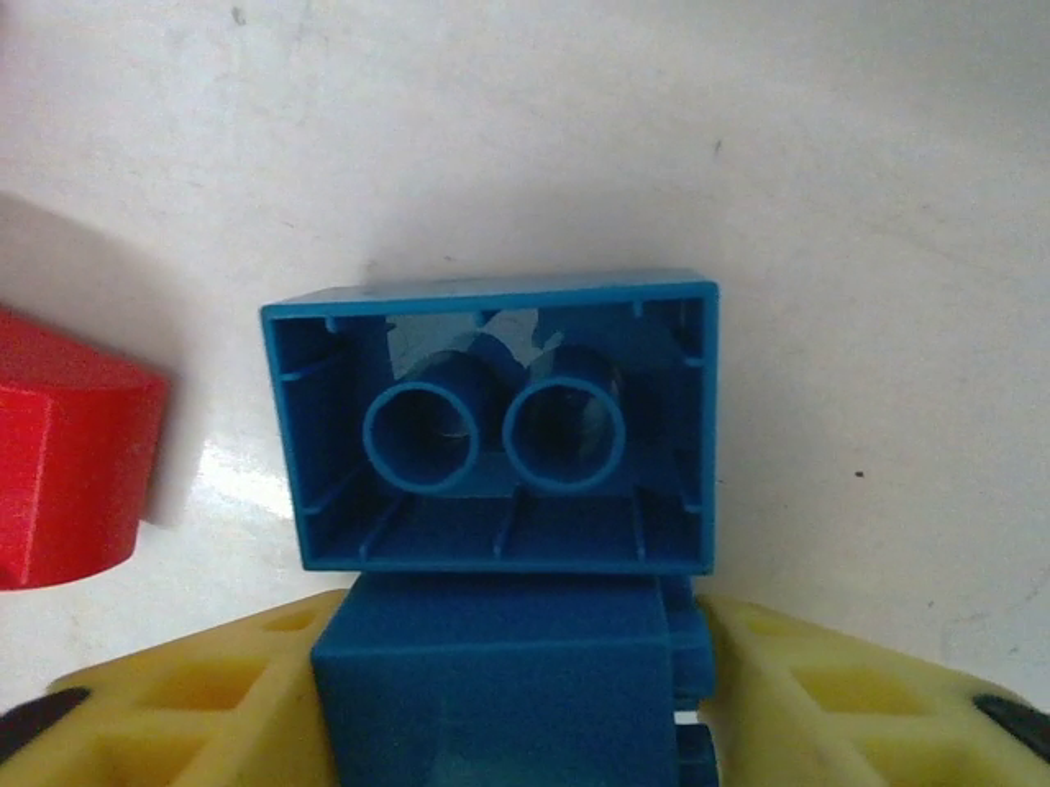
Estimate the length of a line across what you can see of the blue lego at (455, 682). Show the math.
True size ~ 4.4 cm
Edge pixels: (317, 682), (711, 682)
Apparent size = 711 - 317 = 394 px
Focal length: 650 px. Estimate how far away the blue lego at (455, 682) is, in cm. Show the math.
Depth = focal length * true size / apparent size = 650 * 4.4 / 394 = 7.3 cm
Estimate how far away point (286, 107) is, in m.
0.085
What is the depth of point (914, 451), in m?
0.086
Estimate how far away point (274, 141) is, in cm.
8.6
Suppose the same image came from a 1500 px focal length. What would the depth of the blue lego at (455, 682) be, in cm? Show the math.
Depth = focal length * true size / apparent size = 1500 * 4.4 / 394 = 16.8 cm
